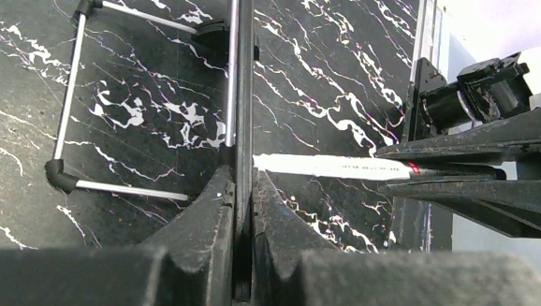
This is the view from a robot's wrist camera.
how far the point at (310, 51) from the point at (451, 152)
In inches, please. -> ~13 in
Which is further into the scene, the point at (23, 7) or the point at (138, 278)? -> the point at (23, 7)
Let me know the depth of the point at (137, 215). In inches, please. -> ~12 in
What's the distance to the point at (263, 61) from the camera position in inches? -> ~17 in
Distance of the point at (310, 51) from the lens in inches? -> ~19 in
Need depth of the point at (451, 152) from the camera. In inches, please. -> ~7 in
